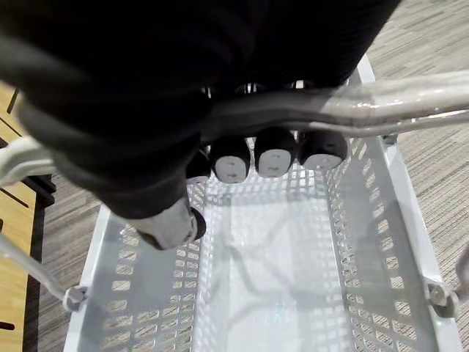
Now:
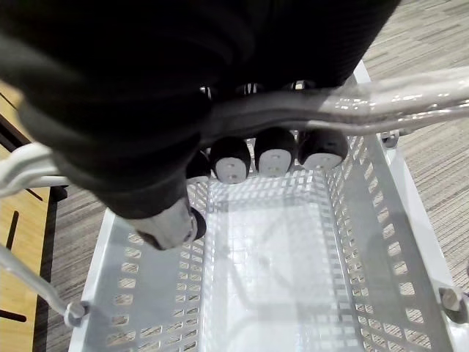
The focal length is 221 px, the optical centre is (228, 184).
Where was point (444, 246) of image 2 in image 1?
[432, 232]
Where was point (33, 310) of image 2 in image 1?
[21, 318]
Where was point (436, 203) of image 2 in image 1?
[423, 189]
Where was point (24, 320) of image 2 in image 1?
[13, 328]
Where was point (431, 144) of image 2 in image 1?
[417, 131]
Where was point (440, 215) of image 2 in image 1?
[428, 201]
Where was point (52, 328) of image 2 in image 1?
[42, 335]
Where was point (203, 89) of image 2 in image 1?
on the gripper
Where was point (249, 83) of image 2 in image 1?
on the gripper
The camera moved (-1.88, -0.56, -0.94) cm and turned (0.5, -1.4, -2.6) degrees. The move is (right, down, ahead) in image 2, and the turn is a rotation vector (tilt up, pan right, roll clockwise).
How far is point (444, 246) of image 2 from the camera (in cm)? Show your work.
Same point in image 1: (432, 232)
Lens distortion: small
Corrected for the turn = (432, 232) rotated by (-0.5, 1.4, 2.6) degrees = (440, 245)
Disparity in x = 440 - 444 = -4 px, too small to triangulate
Estimated depth ≈ 50.8 cm
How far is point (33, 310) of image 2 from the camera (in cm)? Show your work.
Same point in image 1: (21, 318)
Lens distortion: too large to triangulate
Estimated depth ≈ 60.4 cm
